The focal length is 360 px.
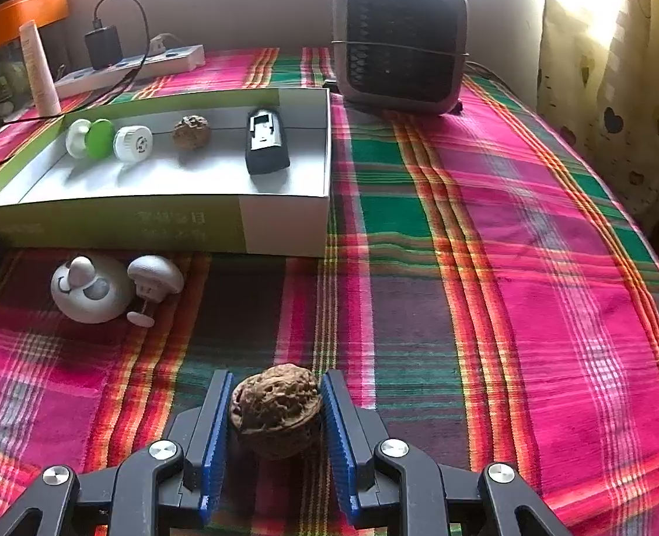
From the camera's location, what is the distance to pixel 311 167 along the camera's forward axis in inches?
8.95

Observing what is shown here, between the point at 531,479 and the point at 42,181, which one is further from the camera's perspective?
the point at 42,181

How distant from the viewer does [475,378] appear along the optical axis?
0.13 meters

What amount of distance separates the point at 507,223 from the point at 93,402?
0.782 feet

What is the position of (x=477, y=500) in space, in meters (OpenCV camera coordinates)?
(0.036, 0.051, 0.064)

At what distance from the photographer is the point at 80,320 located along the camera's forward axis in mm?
124

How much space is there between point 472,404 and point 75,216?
20.4 cm

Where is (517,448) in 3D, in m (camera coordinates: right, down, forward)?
(0.076, 0.067, 0.113)

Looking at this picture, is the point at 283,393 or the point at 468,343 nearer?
the point at 283,393

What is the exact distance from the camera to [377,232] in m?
0.19

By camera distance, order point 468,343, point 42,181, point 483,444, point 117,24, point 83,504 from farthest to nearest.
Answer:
point 117,24
point 42,181
point 468,343
point 483,444
point 83,504

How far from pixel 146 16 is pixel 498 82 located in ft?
2.07

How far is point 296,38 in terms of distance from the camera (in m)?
0.55

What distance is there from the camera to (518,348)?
144mm

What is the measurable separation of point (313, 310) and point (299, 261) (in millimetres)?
29

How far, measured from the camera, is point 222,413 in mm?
89

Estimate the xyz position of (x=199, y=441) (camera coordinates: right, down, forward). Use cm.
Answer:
(-3.0, 4.1, 7.4)

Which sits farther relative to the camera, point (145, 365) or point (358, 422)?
point (145, 365)

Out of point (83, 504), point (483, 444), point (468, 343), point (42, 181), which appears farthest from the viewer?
point (42, 181)

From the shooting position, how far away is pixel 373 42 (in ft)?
0.86

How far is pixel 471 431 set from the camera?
0.12 meters

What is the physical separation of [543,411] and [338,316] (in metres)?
0.10

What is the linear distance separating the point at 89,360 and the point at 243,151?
0.572ft
